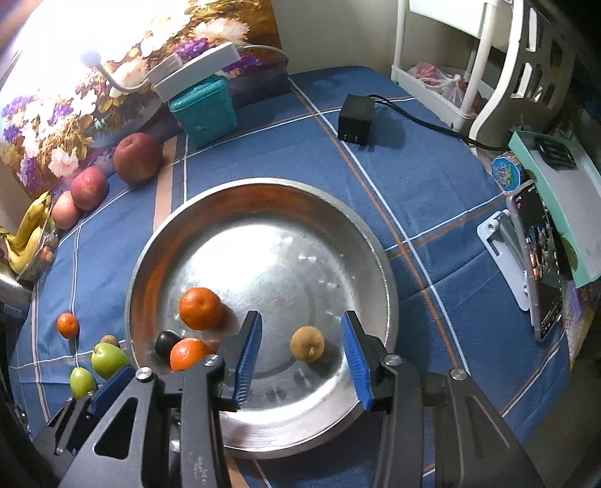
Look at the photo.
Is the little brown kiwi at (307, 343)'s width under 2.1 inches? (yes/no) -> yes
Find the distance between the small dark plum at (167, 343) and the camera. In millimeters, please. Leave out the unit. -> 167
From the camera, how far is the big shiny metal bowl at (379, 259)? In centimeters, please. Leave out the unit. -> 16
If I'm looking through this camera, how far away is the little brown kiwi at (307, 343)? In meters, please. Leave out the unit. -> 0.15
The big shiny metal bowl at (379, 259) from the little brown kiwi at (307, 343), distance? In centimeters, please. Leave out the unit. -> 8
